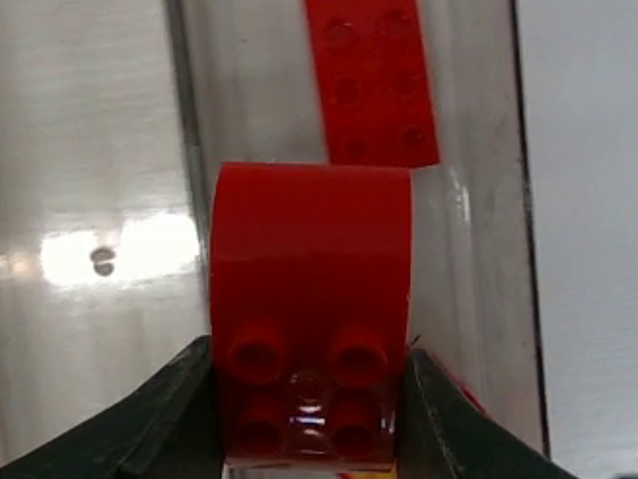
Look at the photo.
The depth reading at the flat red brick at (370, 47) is 0.217 metres.
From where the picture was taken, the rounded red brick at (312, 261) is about 0.126 metres away.
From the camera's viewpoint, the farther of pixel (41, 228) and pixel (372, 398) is pixel (41, 228).
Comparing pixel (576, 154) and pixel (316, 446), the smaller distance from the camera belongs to pixel (316, 446).
